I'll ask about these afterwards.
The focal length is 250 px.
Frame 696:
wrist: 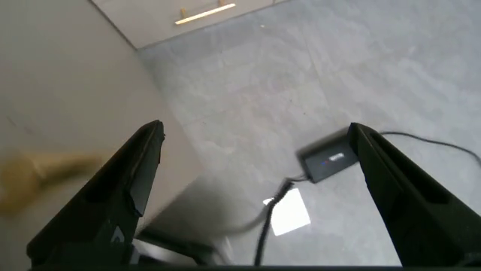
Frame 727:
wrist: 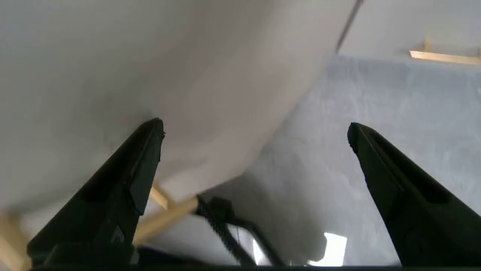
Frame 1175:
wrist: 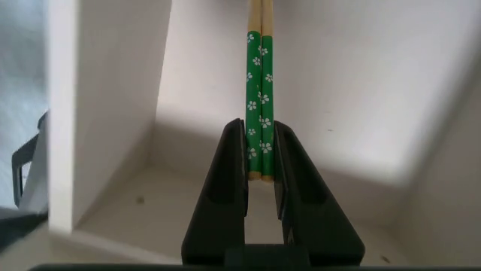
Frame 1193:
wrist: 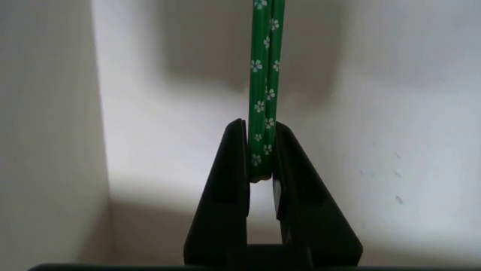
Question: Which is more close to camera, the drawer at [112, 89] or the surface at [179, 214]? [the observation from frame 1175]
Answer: the drawer at [112, 89]

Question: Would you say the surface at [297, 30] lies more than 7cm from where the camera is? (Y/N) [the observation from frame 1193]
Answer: Y

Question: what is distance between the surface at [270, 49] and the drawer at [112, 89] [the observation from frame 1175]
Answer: 13.3cm

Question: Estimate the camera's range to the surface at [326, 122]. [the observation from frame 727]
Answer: 68.7cm

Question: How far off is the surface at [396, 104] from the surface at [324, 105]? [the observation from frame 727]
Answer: 18.6cm

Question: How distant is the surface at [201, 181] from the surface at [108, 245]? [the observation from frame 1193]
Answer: 10.6cm

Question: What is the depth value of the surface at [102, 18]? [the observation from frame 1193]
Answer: 13.6cm

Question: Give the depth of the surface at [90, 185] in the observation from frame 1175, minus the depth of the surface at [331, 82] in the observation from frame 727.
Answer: -49.3cm

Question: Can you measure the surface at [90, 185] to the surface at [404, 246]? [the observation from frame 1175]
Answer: 32.4cm

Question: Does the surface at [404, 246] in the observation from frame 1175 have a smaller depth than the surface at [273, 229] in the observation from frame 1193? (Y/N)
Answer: N

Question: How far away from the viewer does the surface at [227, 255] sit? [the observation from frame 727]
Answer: 48.4cm

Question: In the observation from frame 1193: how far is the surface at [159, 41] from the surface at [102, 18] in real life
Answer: 3.3cm

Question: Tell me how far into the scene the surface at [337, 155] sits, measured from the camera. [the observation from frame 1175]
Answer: 29.8cm

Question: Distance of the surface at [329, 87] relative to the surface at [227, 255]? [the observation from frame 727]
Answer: 50.6cm

